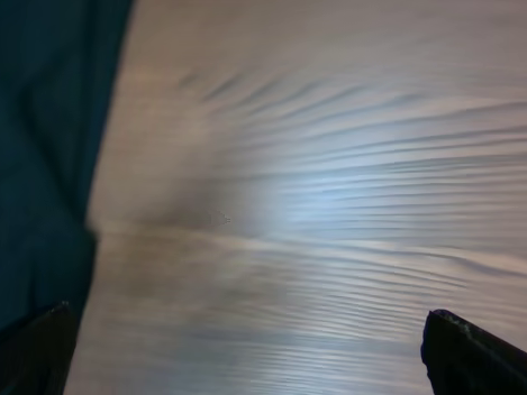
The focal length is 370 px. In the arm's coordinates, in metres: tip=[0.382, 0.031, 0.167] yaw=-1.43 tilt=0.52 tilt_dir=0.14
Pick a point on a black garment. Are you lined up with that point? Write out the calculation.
Black garment: at (5, 54)
Spot straight below the gripper: (251, 254)
Error right in the image ~ -0.189 m
Error up in the image ~ 0.151 m
Image right, in the arm's axes = (cos(yaw), sin(yaw)) = (cos(-1.43), sin(-1.43)) = (0.140, -0.990)
Image up, in the arm's axes = (-sin(yaw), cos(yaw)) = (0.990, 0.140)
Move = error right * image right + error up * image up = -0.189 * (0.140, -0.990) + 0.151 * (0.990, 0.140) = (0.123, 0.208) m
New position = tip + move = (0.382, 0.031) + (0.123, 0.208) = (0.505, 0.239) m
Length of the move = sqrt(0.123**2 + 0.208**2) = 0.242 m
Lined up (within 0.02 m)? 0.242 >= 0.02, so no
